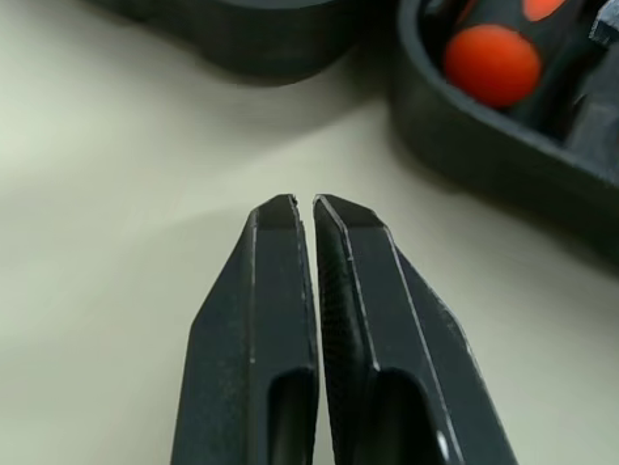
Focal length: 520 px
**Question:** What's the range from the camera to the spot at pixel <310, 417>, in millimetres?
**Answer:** 62 millimetres from the camera.

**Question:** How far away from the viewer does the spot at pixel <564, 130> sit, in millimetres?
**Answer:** 113 millimetres.

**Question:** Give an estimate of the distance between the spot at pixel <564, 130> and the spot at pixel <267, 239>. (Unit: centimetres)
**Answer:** About 7.5 centimetres apart.

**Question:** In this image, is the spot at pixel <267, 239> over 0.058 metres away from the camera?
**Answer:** Yes

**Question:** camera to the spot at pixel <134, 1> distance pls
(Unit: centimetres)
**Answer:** Its depth is about 13.2 centimetres.

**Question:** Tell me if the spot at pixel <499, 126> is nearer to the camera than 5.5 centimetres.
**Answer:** No

